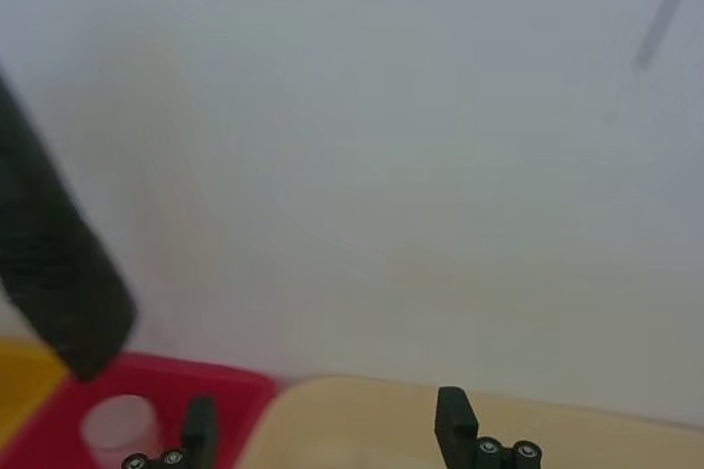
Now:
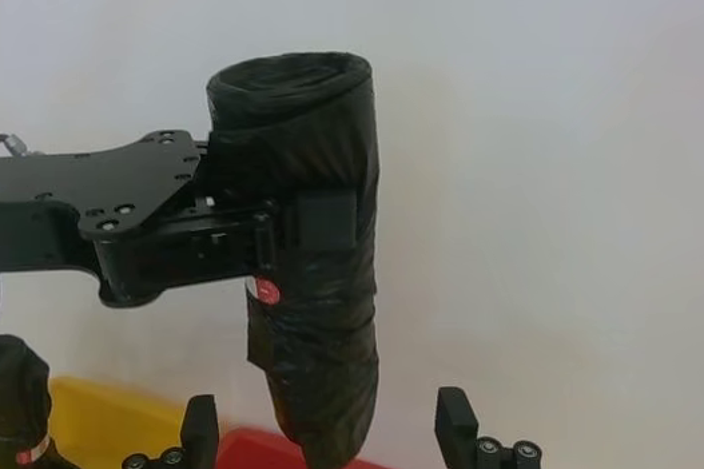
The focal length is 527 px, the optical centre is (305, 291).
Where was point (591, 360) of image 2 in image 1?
[340, 254]
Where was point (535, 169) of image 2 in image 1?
[256, 98]
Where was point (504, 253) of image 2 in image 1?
[253, 173]
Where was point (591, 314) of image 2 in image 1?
[330, 216]
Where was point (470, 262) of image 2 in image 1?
[231, 184]
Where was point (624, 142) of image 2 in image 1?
[314, 68]
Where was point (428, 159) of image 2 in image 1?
[173, 98]
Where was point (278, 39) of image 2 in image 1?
out of view
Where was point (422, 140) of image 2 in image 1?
[164, 82]
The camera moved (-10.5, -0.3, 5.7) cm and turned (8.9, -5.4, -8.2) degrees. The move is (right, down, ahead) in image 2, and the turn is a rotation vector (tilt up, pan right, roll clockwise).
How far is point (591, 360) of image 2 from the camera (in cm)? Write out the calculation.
Same point in image 1: (340, 254)
Lens distortion: small
Without the rotation = (340, 254) rotated by (-8.9, 5.4, 8.2) degrees = (390, 345)
Parallax in x = 390 - 591 = -201 px
Pixels from centre = 390 - 305 = 85 px
Depth = (focal length * move right - pixels from centre * move ahead) / parallax = (527 * (-10.5) - 85 * 5.7) / (-201) = (-5533.5 - 484.5) / (-201) = -6018 / (-201) = 29.9 cm
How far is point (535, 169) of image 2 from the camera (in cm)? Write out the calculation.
Same point in image 1: (256, 98)
Lens distortion: small
Without the rotation = (256, 98) rotated by (-8.9, 5.4, 8.2) degrees = (328, 185)
Parallax in x = 328 - 535 = -207 px
Pixels from centre = 328 - 305 = 23 px
Depth = (focal length * move right - pixels from centre * move ahead) / parallax = (527 * (-10.5) - 23 * 5.7) / (-207) = (-5533.5 - 131.1) / (-207) = -5664.6 / (-207) = 27.4 cm
